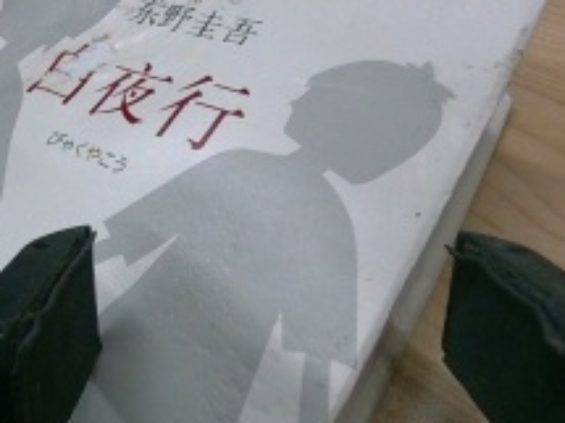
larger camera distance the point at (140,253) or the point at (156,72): the point at (156,72)
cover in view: yes
